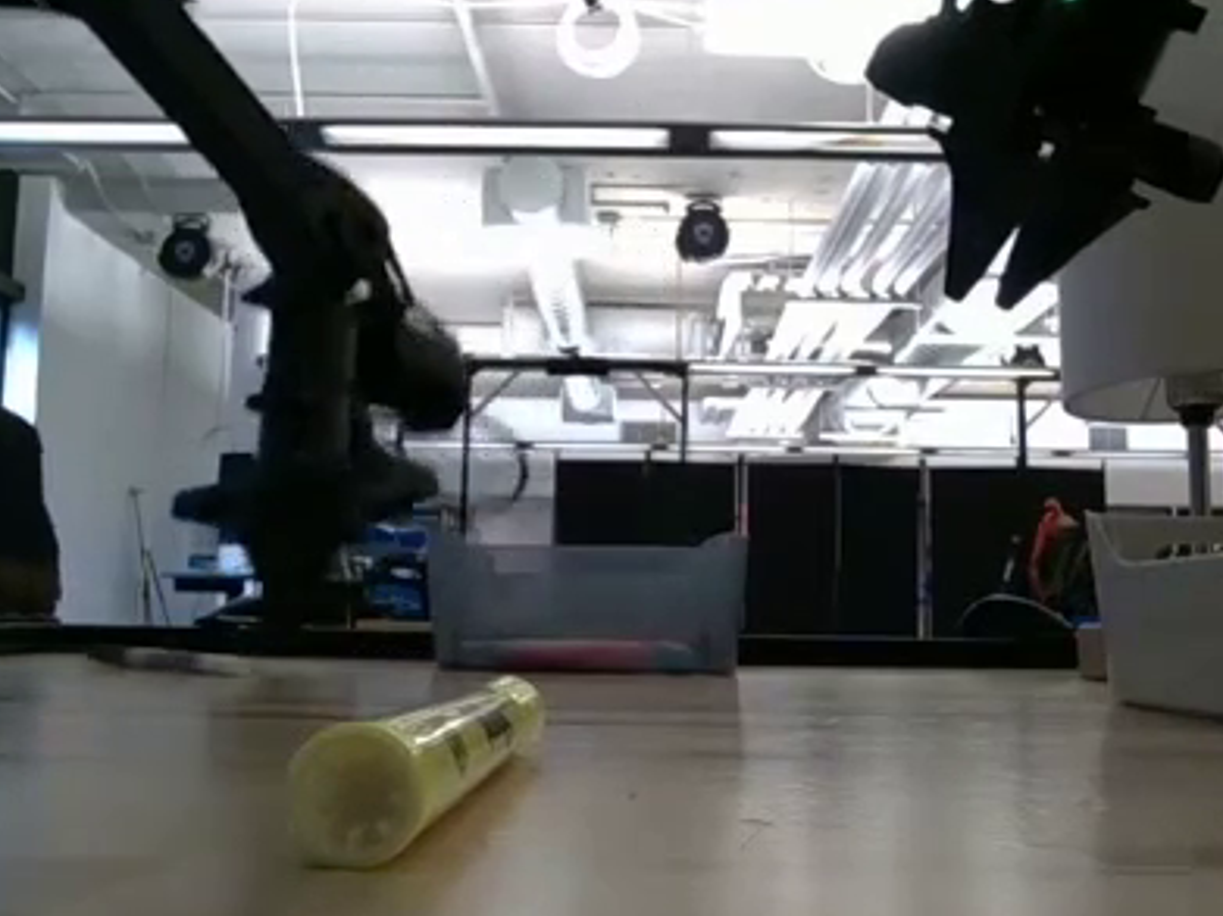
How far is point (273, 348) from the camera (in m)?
0.622
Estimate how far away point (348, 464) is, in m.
0.557
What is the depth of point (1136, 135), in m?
0.481
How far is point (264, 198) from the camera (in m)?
0.616
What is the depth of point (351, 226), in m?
0.629
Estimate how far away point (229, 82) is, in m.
0.595
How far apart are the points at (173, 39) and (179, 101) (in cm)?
3.3
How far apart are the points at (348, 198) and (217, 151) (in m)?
0.078
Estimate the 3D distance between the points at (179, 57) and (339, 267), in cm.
13.9
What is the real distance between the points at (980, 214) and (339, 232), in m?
0.375
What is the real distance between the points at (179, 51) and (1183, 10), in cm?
51.0
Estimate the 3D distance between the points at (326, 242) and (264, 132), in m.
0.071
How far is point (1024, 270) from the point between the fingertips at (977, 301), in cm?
2.6
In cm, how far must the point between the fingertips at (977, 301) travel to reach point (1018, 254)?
3.1
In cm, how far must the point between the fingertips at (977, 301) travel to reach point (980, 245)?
4.0
